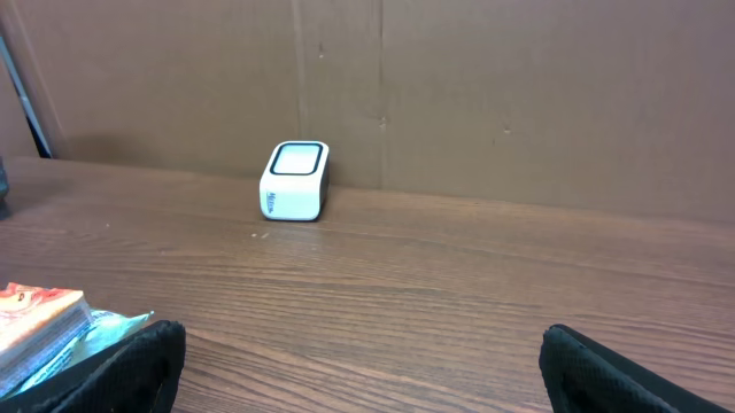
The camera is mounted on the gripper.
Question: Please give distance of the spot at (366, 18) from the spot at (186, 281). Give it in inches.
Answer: roughly 17.0 inches

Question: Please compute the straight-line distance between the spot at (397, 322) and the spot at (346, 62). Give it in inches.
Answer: roughly 16.0 inches

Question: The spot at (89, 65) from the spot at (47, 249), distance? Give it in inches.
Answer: roughly 17.3 inches

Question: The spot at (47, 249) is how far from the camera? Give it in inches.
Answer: roughly 19.3 inches

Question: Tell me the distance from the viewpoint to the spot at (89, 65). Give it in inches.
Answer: roughly 29.2 inches

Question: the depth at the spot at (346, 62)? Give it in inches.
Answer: roughly 22.8 inches

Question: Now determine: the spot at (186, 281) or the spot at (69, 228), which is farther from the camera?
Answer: the spot at (69, 228)

